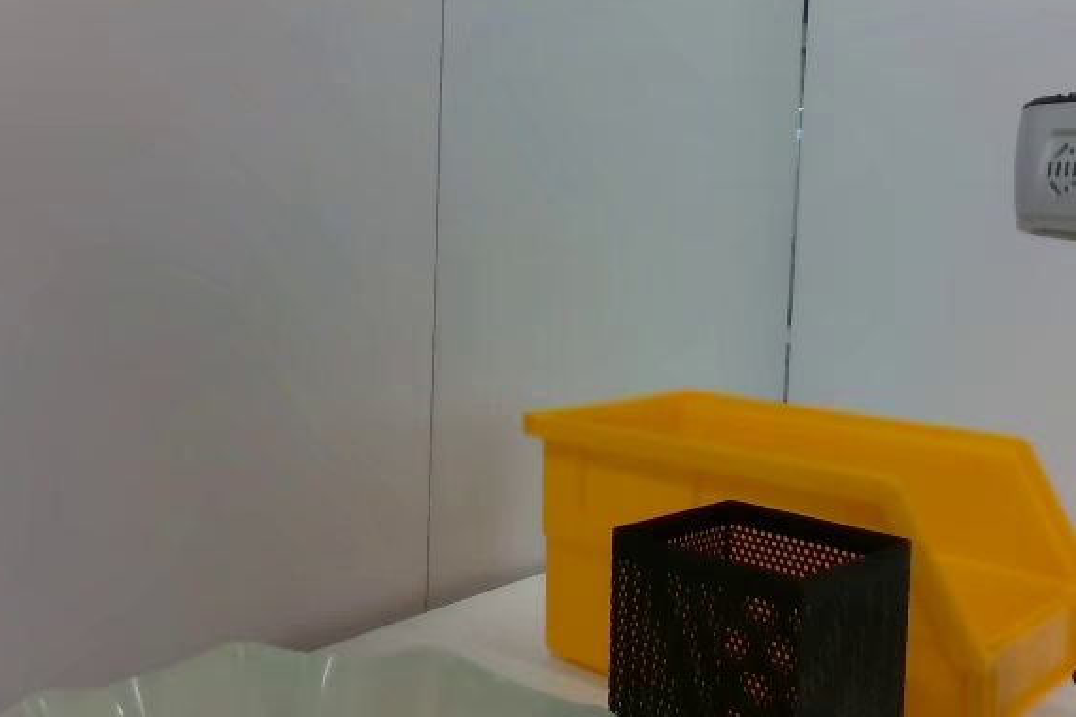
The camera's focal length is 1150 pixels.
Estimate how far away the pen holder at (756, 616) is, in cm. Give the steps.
Real size ≈ 9.7 cm
Edge pixels: (610, 624), (907, 624)
Size in pixels = 907 - 610 = 297 px
Depth = focal length × real size / size in pixels = 1150 × 9.7 / 297 = 37.6 cm
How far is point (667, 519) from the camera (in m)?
0.412
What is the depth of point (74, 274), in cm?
49.0
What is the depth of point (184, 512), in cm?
53.8
